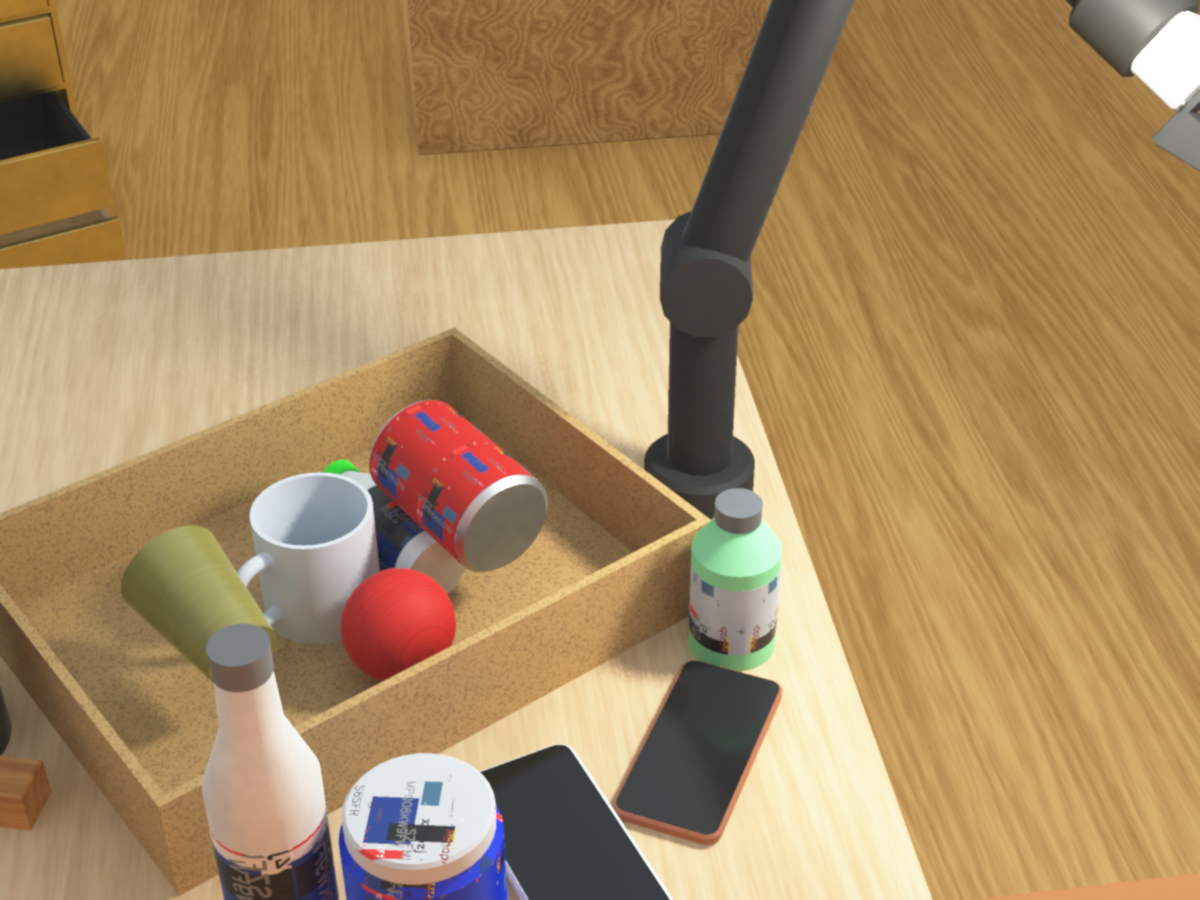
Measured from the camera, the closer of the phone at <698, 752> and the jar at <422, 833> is the jar.
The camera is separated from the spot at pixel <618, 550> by 1.257 m.
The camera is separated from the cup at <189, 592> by 1.076 m.
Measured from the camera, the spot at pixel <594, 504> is 1.274 m away.
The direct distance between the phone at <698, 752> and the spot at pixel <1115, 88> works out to 2.487 m.
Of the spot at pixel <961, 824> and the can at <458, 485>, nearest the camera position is the can at <458, 485>.
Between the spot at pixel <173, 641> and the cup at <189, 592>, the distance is 0.033 m.
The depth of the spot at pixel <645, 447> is 1.360 m.
